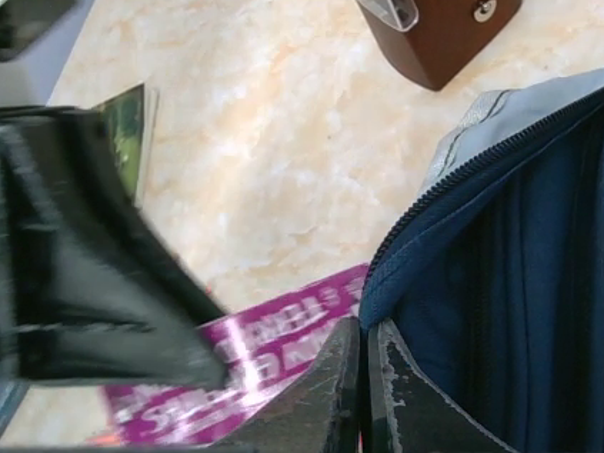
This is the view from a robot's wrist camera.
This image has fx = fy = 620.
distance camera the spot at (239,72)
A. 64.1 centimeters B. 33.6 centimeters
A
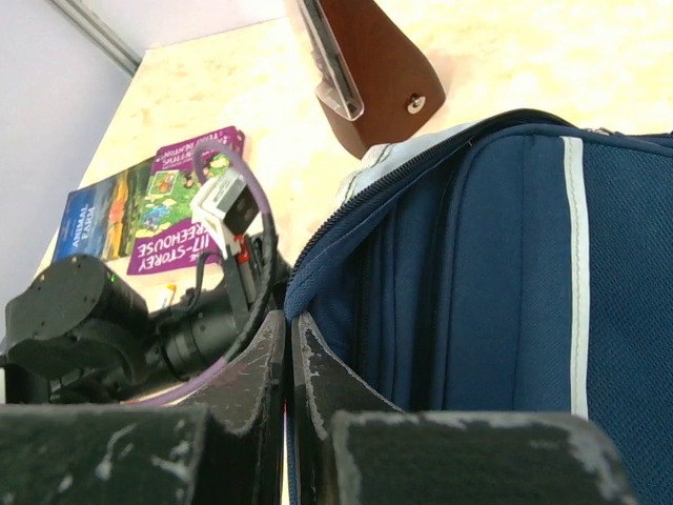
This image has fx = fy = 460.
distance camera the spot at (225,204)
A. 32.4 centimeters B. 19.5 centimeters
A
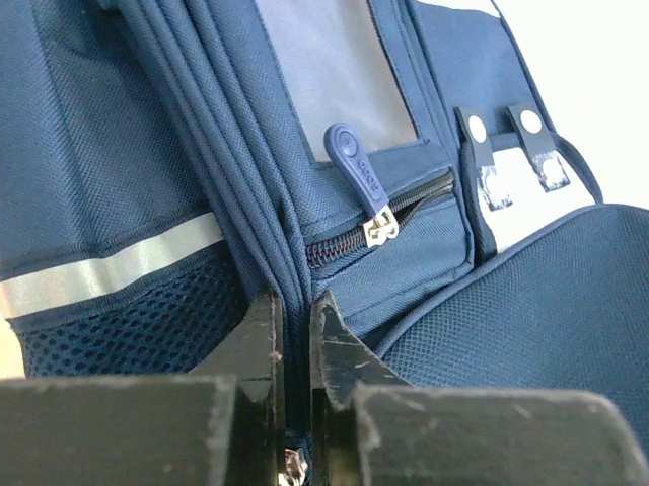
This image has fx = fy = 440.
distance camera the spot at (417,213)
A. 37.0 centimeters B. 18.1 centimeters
B
